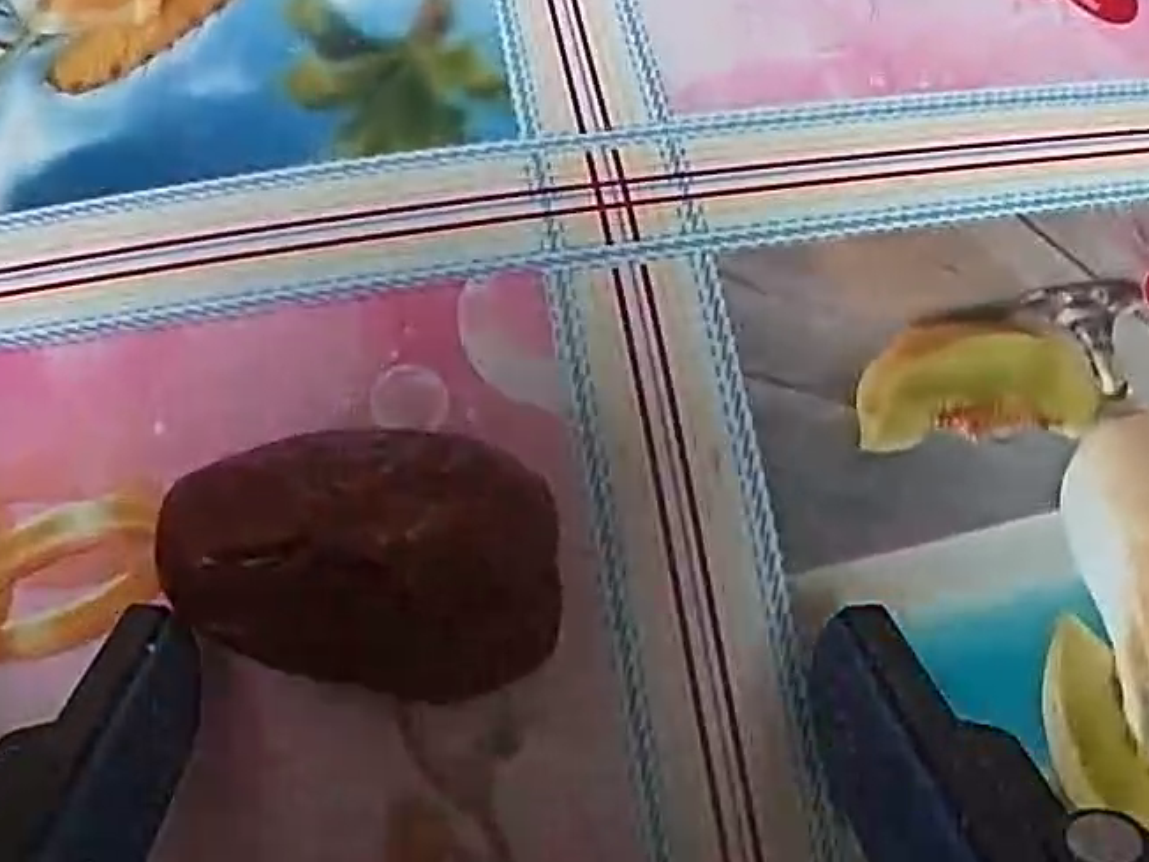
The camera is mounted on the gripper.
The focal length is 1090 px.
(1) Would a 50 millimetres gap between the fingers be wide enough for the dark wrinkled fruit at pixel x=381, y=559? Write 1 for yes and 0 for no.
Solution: 1
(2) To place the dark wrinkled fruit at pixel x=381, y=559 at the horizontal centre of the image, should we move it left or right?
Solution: right
